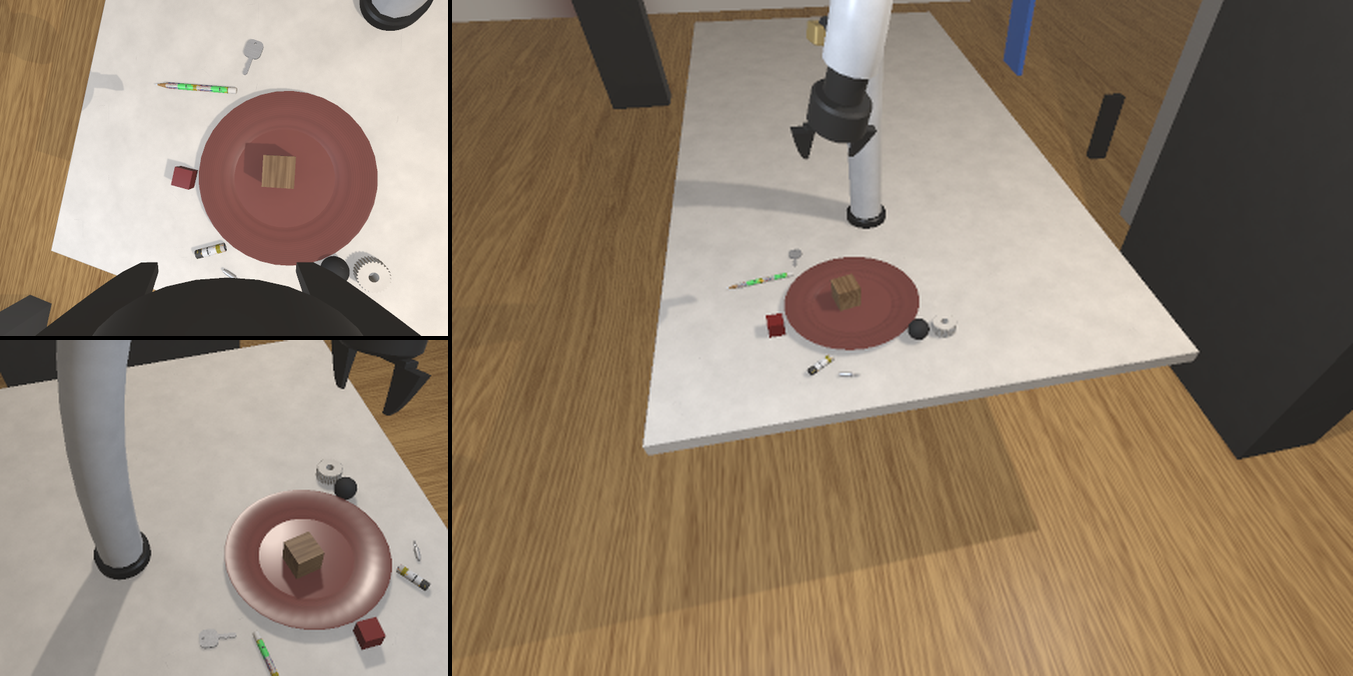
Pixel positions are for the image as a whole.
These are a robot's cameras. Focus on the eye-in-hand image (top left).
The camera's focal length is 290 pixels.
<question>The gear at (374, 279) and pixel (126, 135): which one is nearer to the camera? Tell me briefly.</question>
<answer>The closer one is the gear at (374, 279).</answer>
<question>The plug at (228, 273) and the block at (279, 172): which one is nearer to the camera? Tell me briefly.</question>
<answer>The closer one is the block.</answer>
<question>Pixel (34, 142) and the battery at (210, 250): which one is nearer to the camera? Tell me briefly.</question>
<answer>The closer one is the battery at (210, 250).</answer>
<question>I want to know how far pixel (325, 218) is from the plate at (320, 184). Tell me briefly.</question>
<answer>Estimated: 0.050m.</answer>
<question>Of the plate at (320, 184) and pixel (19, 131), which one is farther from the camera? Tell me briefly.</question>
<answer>Pixel (19, 131), by depth.</answer>
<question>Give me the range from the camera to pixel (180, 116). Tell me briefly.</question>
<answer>Roughly 0.475m.</answer>
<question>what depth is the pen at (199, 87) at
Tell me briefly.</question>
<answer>About 0.457m from the camera.</answer>
